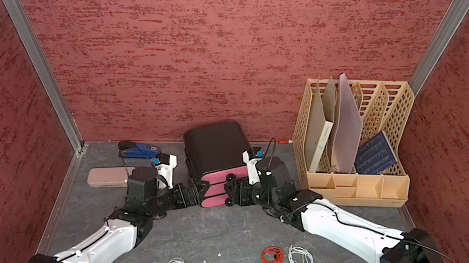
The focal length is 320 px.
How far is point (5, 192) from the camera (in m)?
0.85
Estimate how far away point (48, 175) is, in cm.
106.4
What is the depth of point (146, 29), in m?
0.91
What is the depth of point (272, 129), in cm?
121.9
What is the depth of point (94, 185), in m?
1.10
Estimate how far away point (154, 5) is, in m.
0.86
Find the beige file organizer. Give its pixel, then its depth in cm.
(347, 137), 104.0 cm
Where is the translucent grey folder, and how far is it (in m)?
(346, 137), 1.045 m
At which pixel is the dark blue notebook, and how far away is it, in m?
(375, 155), 1.039 m
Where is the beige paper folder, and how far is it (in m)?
(324, 97), 1.053 m
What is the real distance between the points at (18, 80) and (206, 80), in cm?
55.4
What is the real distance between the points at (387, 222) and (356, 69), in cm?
50.7
